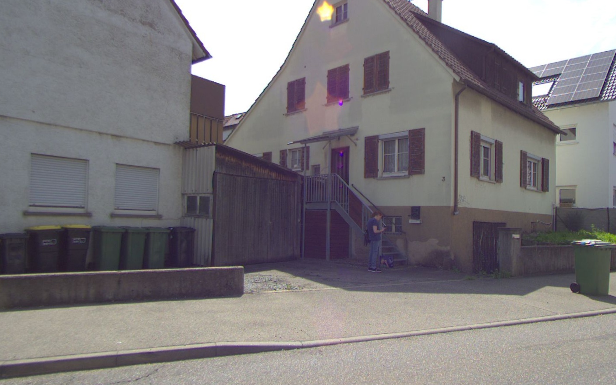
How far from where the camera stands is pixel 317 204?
47.3 feet

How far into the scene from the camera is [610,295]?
26.1ft

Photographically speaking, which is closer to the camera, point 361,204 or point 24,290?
point 24,290

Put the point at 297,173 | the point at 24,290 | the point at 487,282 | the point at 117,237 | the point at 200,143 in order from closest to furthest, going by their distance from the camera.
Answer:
the point at 24,290, the point at 487,282, the point at 117,237, the point at 200,143, the point at 297,173

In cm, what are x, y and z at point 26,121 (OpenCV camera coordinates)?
(-621, -151, 1012)

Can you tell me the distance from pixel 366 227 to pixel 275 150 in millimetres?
7388

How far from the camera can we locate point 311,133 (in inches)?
641

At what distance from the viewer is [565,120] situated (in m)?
20.4

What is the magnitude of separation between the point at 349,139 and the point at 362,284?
683cm

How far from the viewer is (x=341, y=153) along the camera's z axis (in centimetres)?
1553

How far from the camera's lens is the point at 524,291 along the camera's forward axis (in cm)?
835

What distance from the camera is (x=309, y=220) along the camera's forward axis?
1445 cm

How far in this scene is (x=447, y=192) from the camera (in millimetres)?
12024

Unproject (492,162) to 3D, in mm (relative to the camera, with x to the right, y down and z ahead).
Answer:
(6195, -963, 14054)

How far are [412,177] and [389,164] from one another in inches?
52.0

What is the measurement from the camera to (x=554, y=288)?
28.3 feet

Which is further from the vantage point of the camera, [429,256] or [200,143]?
[200,143]

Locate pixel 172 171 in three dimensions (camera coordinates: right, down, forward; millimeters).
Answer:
(-3898, -583, 12858)

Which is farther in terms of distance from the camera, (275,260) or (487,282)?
(275,260)

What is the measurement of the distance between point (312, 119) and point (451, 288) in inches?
368

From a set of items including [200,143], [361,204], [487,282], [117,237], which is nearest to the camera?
[487,282]

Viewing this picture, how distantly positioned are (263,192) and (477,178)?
22.0 feet

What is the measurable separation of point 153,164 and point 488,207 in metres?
10.4
